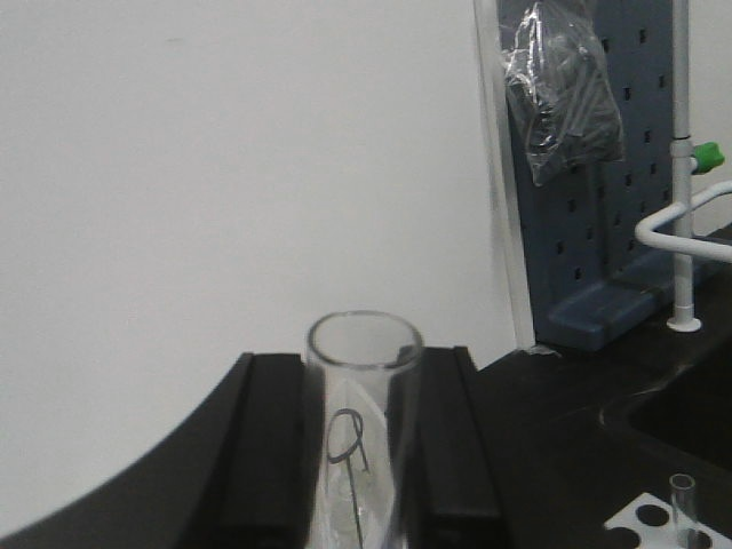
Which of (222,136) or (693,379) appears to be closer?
(222,136)

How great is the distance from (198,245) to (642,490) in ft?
1.732

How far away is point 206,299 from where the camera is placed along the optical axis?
612 millimetres

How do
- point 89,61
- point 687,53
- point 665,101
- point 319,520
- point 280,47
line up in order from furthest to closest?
point 665,101 → point 687,53 → point 280,47 → point 89,61 → point 319,520

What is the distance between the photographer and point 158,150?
22.04 inches

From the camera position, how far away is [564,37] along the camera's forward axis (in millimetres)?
771

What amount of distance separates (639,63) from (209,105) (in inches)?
27.51

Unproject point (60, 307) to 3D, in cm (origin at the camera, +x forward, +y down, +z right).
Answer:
(53.5, 5.4, -27.6)

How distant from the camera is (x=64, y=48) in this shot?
503 mm

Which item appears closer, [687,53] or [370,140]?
[370,140]

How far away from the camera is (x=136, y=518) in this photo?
0.068 meters

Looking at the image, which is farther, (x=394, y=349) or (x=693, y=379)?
(x=693, y=379)

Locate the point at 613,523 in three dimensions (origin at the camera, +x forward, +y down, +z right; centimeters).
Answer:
(45.6, 21.8, 20.6)

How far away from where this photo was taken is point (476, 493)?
0.080 meters

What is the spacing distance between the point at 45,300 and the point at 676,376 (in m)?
0.758

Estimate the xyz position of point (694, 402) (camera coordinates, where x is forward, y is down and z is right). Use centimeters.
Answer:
(77.7, 20.7, 46.1)

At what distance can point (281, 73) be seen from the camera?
2.027 feet

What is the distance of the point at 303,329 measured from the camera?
0.685m

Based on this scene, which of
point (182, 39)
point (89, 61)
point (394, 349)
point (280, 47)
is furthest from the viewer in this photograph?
point (280, 47)

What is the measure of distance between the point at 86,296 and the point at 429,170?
0.437 meters

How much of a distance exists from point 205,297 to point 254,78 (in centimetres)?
24.0

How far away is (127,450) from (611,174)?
2.598 feet

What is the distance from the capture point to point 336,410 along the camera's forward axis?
0.343ft
